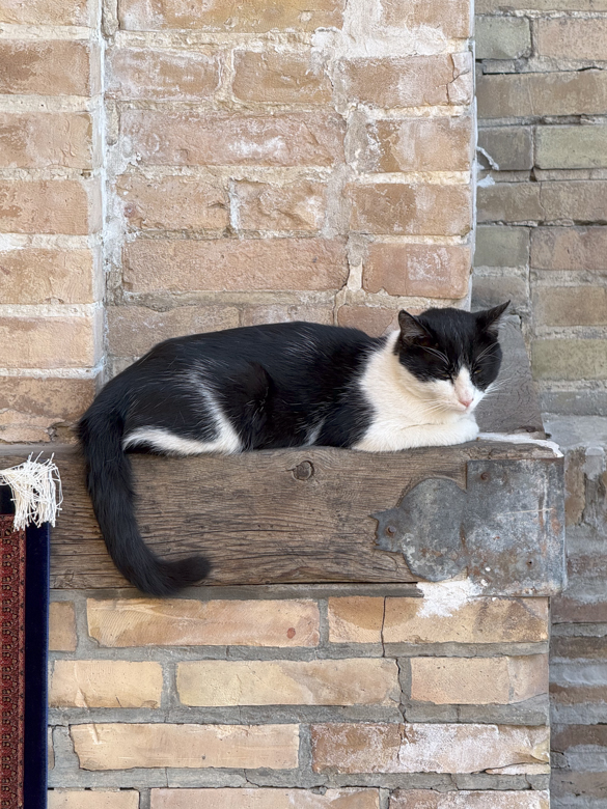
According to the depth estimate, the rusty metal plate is 1.32 m from the camera.
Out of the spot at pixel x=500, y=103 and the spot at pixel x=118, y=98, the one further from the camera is the spot at pixel x=500, y=103.
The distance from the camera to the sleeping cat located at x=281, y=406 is 1.37 m.
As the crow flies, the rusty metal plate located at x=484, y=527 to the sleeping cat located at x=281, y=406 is 0.25 m.
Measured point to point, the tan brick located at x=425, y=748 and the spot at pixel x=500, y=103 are 0.83 m apart.
